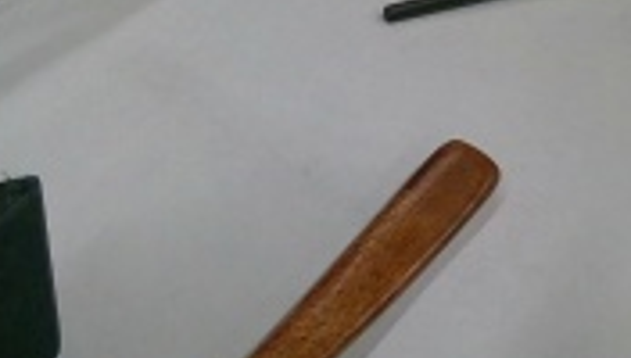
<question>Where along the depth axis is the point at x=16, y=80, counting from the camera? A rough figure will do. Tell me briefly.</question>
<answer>The depth of the point at x=16, y=80 is 0.19 metres.</answer>
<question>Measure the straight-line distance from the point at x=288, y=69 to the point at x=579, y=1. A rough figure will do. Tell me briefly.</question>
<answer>distance from the point at x=288, y=69 to the point at x=579, y=1 is roughly 0.10 metres</answer>
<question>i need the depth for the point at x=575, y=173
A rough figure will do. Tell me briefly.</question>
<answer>From the viewpoint of this photo, the point at x=575, y=173 is 0.18 metres away.</answer>
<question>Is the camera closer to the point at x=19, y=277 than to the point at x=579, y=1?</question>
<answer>Yes.</answer>
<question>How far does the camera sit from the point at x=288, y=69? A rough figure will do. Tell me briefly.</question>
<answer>The point at x=288, y=69 sits 0.20 metres from the camera.</answer>
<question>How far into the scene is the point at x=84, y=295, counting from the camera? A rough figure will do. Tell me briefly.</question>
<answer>From where the picture was taken, the point at x=84, y=295 is about 0.15 metres away.</answer>
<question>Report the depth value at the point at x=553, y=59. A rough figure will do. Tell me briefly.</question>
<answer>The distance between the lens and the point at x=553, y=59 is 0.21 metres.</answer>
